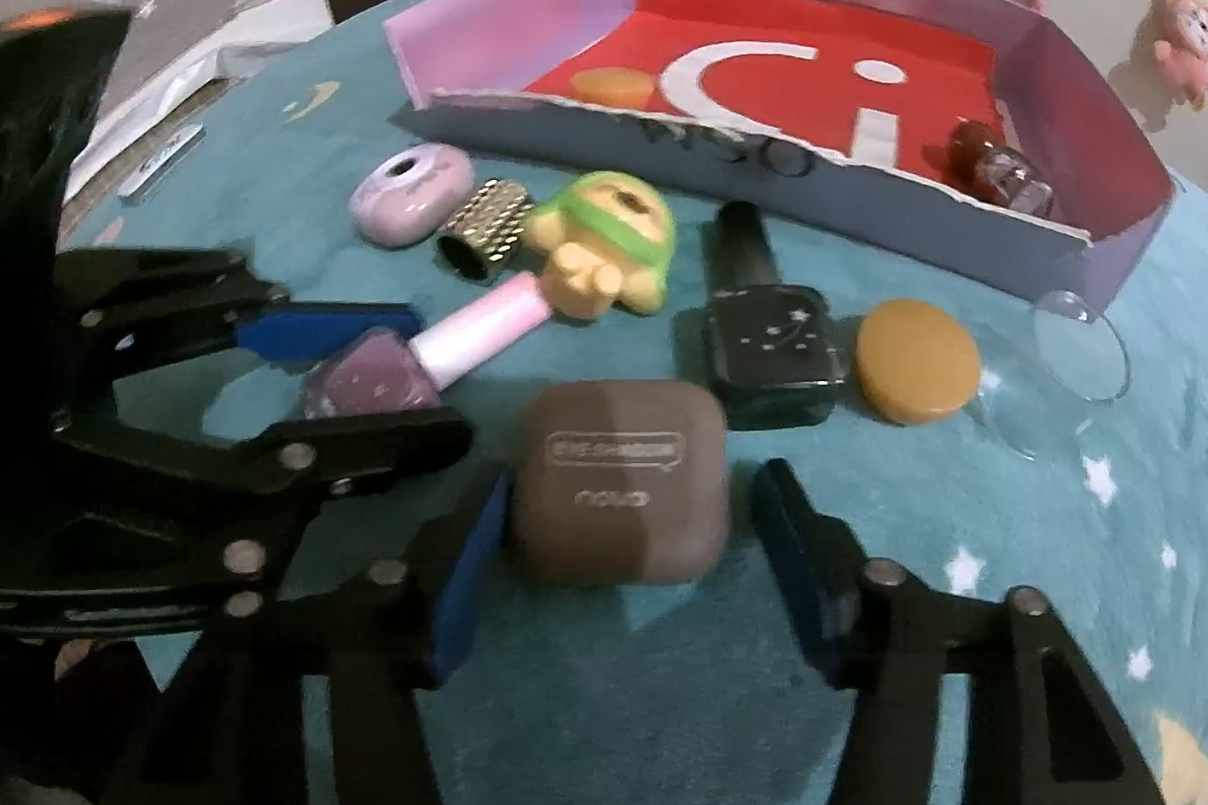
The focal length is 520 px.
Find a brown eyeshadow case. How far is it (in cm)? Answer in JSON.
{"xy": [624, 481], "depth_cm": 10.7}
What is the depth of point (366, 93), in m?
0.300
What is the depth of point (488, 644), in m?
0.102
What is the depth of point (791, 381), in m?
0.119
